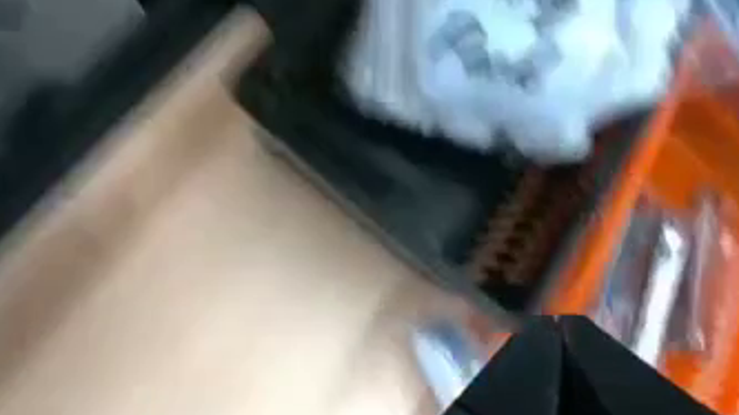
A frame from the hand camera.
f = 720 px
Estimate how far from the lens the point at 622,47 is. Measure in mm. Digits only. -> 228
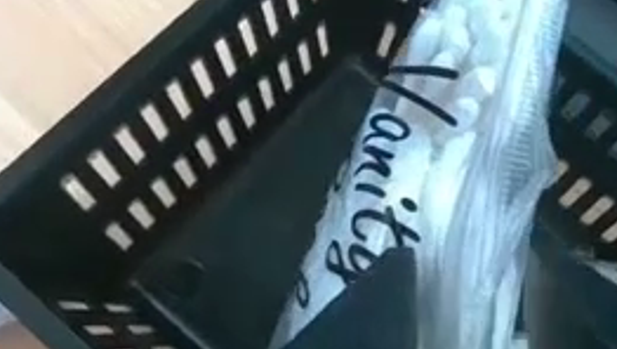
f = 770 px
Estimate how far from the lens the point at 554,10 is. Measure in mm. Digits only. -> 114
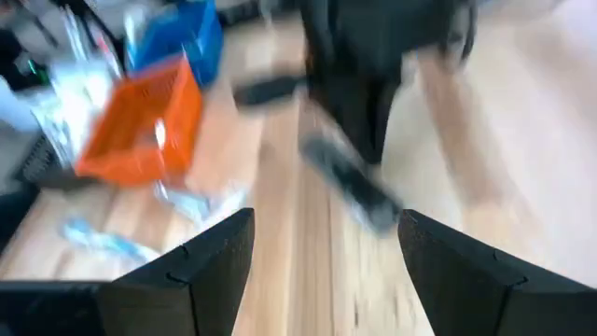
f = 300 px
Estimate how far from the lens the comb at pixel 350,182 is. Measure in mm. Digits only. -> 270
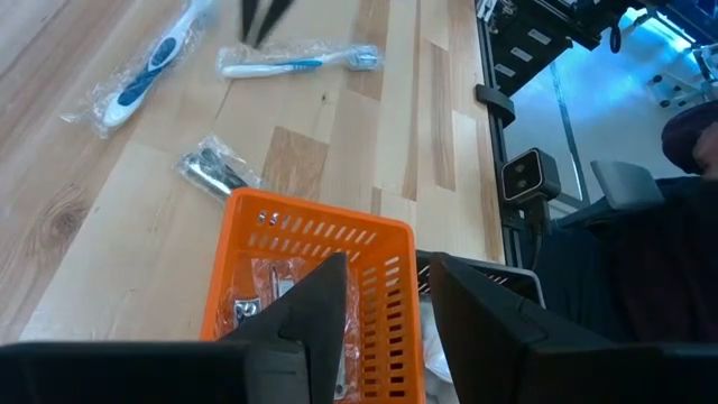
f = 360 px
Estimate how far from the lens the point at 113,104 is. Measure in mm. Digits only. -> 244
